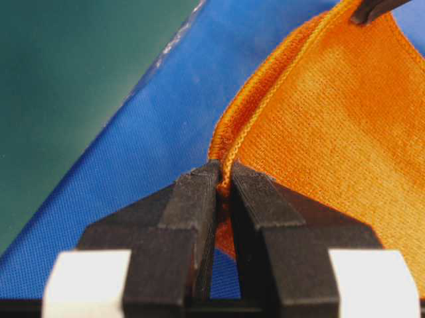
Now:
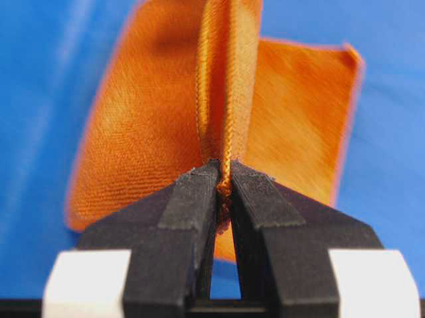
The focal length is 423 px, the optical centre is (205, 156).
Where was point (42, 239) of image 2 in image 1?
out of view
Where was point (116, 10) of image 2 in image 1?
out of view
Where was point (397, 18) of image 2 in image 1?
out of view
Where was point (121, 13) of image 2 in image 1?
out of view
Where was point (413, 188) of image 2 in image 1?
out of view
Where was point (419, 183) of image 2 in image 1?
out of view
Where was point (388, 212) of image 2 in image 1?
out of view
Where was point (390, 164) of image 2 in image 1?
out of view
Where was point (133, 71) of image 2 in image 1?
out of view
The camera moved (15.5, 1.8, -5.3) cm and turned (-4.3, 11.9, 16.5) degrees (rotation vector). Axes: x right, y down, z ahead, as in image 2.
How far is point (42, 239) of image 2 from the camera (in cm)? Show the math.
Match in image 1: out of view, so can't triangulate
Depth ≈ 25.3 cm
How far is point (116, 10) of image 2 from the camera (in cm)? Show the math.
Match in image 1: out of view, so can't triangulate
Depth ≈ 30.9 cm
